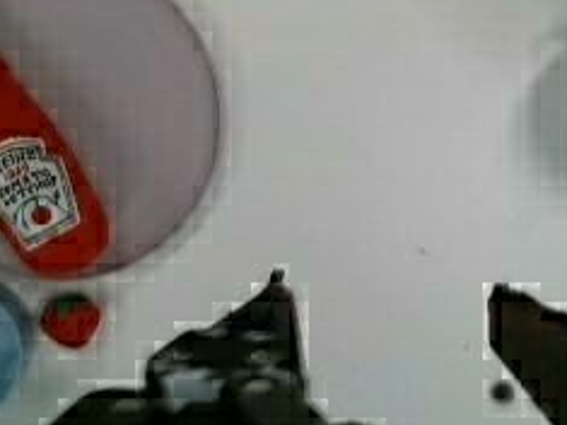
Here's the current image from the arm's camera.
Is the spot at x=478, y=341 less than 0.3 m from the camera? no
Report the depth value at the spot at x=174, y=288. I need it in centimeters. 58.6 cm
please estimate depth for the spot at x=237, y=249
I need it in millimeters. 587 mm
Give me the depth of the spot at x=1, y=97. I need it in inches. 19.9 in
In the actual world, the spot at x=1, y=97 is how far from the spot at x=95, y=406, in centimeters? 44.8 cm
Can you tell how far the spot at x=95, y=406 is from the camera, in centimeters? 10.5 cm
